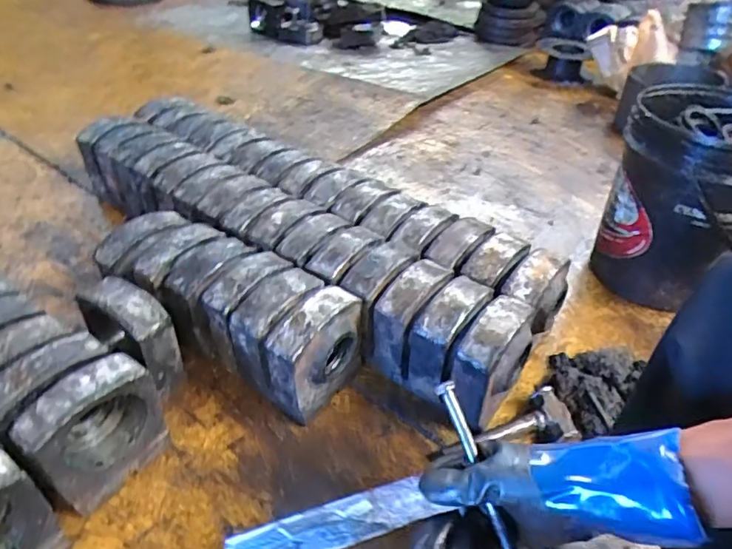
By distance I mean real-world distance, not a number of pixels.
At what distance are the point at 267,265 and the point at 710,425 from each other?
26.67 inches

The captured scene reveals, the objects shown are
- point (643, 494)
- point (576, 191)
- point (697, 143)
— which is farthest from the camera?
point (576, 191)

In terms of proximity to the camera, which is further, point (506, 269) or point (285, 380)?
point (506, 269)

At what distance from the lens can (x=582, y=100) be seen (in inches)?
87.82

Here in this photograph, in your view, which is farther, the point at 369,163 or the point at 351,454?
the point at 369,163

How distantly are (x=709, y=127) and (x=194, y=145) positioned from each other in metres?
1.134

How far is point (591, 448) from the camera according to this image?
0.397 meters

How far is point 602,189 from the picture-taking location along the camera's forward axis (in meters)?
1.535

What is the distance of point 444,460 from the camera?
452 mm

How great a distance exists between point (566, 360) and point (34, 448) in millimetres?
838

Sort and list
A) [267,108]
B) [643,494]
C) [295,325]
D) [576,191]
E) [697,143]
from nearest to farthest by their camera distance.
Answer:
1. [643,494]
2. [295,325]
3. [697,143]
4. [576,191]
5. [267,108]

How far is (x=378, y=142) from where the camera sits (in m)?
1.745

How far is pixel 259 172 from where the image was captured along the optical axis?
1172mm

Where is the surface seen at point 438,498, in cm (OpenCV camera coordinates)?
(5.9, 18.3, 42.3)

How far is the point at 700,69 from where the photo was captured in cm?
214.1

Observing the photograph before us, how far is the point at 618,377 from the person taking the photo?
2.922 feet

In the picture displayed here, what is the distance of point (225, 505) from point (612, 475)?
57.0 cm

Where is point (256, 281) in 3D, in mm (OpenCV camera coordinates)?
(-181, 12, 858)

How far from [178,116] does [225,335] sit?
31.17 inches

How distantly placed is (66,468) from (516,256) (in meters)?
0.763

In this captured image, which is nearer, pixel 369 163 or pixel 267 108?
pixel 369 163

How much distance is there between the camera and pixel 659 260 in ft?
3.392

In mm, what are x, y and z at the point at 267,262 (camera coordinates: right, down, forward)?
(-172, -21, 903)
